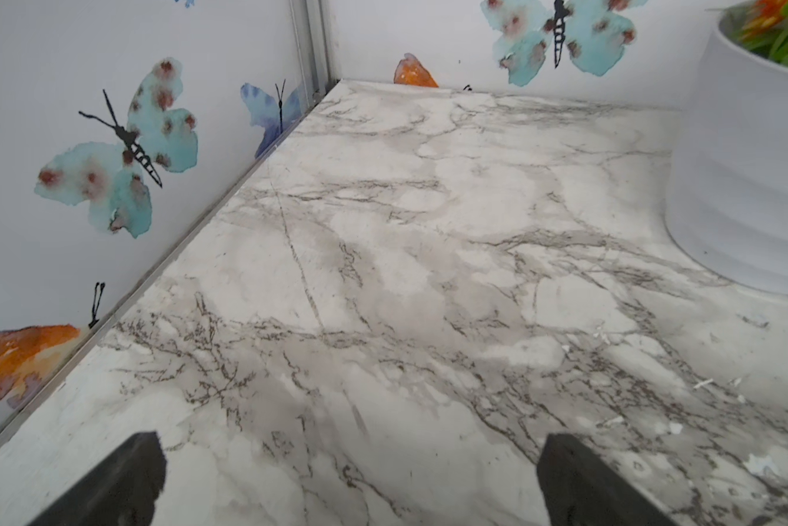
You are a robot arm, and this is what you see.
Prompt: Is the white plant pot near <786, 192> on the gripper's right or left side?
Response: right

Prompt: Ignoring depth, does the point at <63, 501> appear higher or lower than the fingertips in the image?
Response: lower

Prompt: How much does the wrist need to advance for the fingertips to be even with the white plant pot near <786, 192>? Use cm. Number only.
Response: 10.8

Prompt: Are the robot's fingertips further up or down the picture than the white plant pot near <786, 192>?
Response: down

